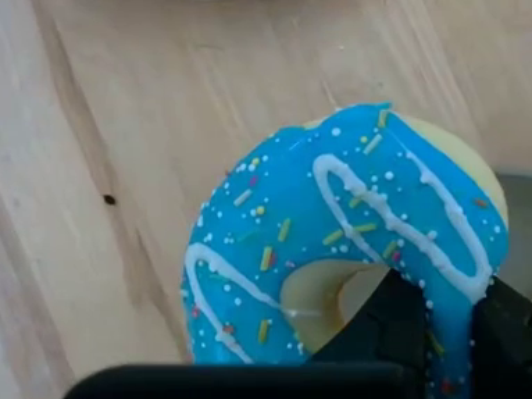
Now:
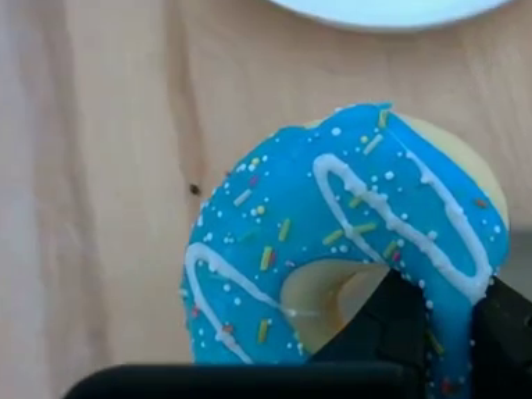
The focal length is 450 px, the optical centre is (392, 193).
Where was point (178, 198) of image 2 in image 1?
[98, 209]
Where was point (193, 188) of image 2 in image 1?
[108, 198]
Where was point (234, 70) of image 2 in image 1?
[119, 69]
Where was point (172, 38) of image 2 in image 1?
[51, 49]
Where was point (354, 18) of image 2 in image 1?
out of view
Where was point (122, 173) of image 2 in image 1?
[39, 198]
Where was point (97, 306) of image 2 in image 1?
[49, 330]
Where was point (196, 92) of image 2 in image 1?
[88, 101]
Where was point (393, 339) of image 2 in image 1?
on the gripper
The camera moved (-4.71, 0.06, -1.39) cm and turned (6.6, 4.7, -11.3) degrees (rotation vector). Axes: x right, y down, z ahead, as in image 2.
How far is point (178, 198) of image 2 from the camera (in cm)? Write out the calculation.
In image 1: (98, 209)
Lens distortion: small
Corrected for the turn = (98, 209) rotated by (-6.6, -4.7, 11.3) degrees = (39, 198)
Disparity in x = 39 - 178 = -139 px
Pixels from centre = 39 - 392 = -353 px
Depth = (focal length * move right - pixels from centre * move ahead) / disparity = (450 * (-4.71) - (-353) * (-1.39)) / (-139) = (-2119.5 - 490.67) / (-139) = -2610.17 / (-139) = 18.8 cm
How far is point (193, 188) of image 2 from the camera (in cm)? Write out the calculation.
In image 1: (108, 198)
Lens distortion: small
Corrected for the turn = (108, 198) rotated by (-6.6, -4.7, 11.3) degrees = (53, 189)
Disparity in x = 53 - 193 = -140 px
Pixels from centre = 53 - 392 = -339 px
Depth = (focal length * move right - pixels from centre * move ahead) / disparity = (450 * (-4.71) - (-339) * (-1.39)) / (-140) = (-2119.5 - 471.21) / (-140) = -2590.71 / (-140) = 18.5 cm
